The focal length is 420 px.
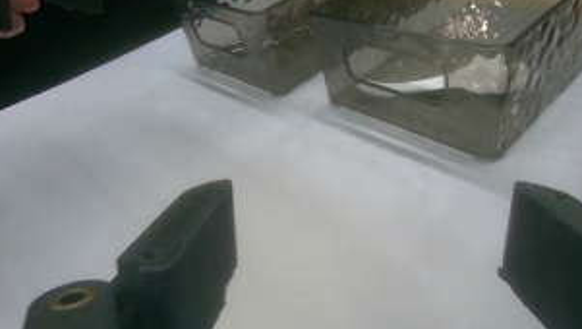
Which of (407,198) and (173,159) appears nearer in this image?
(407,198)

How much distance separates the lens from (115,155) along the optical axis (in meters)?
0.365

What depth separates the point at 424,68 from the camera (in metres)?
0.259

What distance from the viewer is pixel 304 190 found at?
0.274m

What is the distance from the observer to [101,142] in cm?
38.8

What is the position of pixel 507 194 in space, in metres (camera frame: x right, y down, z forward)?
(0.124, 0.017, 0.230)

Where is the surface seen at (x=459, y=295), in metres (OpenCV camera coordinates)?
(0.080, 0.062, 0.191)

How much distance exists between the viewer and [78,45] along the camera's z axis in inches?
29.34

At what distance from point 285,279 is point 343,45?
0.165 meters

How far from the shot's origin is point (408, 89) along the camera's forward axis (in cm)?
27.4

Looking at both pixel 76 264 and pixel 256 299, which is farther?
pixel 76 264

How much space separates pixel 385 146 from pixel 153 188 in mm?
170

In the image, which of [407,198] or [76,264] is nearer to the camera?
[407,198]

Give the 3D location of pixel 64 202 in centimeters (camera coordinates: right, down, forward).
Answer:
(-16.8, 2.9, 33.0)

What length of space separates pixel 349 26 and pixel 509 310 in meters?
0.195

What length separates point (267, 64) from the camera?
14.23 inches

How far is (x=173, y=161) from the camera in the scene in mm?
338

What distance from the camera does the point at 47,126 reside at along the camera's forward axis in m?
0.437

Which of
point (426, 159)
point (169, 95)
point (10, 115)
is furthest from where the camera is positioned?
point (10, 115)

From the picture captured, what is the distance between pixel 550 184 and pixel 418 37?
0.114 m

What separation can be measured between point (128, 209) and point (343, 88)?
17.9cm

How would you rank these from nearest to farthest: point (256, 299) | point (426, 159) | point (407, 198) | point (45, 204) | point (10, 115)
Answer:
point (256, 299) → point (407, 198) → point (426, 159) → point (45, 204) → point (10, 115)
